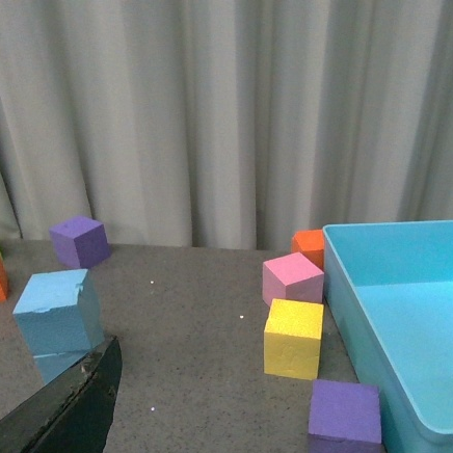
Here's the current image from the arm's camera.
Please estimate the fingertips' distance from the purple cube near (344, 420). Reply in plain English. 27.1 cm away.
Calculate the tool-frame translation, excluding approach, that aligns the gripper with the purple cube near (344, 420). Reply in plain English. Move the gripper 7.0 cm to the right and 21.6 cm down.
